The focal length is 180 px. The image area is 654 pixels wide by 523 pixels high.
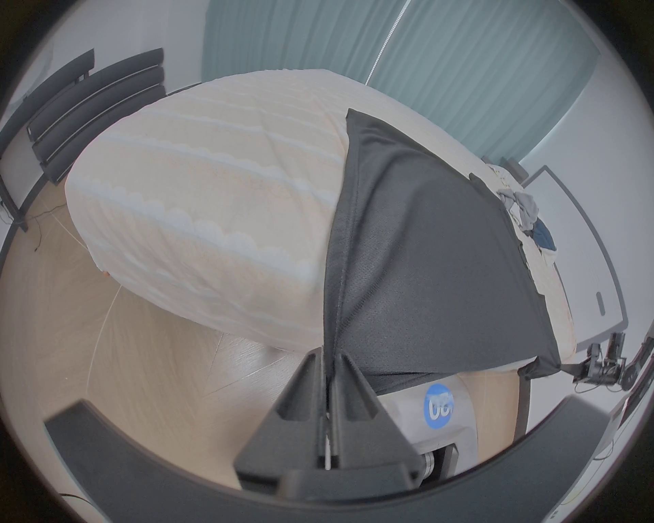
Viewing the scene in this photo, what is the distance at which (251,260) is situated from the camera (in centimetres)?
12.5

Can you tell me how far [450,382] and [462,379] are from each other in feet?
0.180

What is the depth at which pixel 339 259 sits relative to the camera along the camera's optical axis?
0.133 m

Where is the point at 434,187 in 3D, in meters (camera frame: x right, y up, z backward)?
(0.173, 0.120, -0.244)

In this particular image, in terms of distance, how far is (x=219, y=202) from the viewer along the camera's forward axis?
12.4 centimetres

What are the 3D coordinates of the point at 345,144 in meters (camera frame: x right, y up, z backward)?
(0.027, 0.167, -0.223)

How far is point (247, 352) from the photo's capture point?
0.428m

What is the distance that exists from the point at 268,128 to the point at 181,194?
0.483ft

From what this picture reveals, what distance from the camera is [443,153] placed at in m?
0.454

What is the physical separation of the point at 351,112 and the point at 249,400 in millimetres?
723

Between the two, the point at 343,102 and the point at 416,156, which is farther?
the point at 343,102

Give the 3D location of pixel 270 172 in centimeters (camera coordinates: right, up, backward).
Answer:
(-5.2, 8.4, -15.2)

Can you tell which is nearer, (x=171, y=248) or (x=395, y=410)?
(x=171, y=248)

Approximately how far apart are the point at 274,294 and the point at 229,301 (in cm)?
5.8

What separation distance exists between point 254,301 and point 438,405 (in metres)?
0.396

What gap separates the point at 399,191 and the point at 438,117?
1682 mm

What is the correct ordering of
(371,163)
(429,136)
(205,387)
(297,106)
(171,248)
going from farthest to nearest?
(429,136) → (205,387) → (297,106) → (371,163) → (171,248)

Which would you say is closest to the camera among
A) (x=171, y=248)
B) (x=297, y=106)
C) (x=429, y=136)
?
(x=171, y=248)

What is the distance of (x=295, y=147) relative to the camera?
18.5 cm

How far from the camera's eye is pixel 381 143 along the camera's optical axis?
0.263m

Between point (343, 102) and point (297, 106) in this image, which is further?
point (343, 102)

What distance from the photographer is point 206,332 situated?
0.413 metres

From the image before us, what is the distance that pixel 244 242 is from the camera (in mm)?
123
